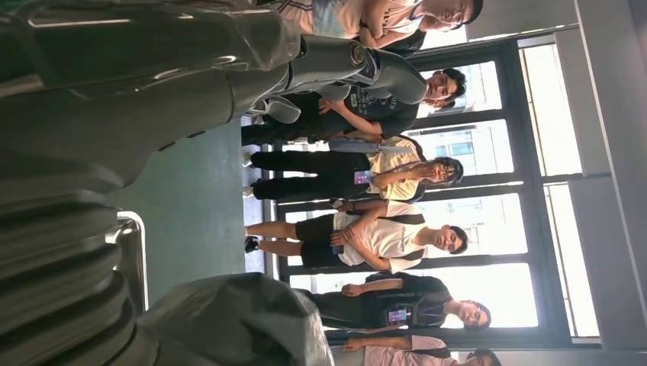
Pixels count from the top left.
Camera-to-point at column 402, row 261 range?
1.35 m
